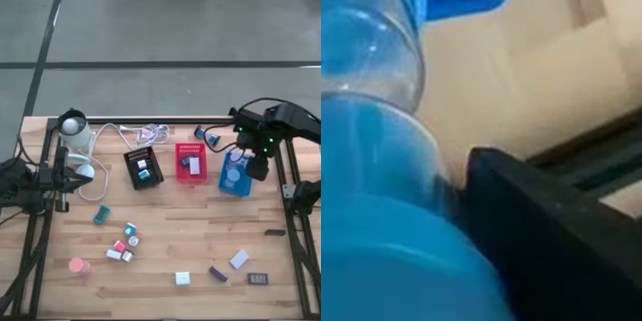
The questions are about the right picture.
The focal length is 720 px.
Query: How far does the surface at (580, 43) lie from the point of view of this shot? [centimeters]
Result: Around 32.4 centimeters.
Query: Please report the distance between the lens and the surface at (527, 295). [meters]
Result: Around 0.094 meters.
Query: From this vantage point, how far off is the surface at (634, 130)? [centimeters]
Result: Around 34.2 centimeters.
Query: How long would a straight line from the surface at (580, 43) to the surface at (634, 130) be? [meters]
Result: Around 0.046 meters.
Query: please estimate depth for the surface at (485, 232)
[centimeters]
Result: Around 10.3 centimeters.
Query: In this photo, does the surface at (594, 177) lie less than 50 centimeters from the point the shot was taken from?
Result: Yes.
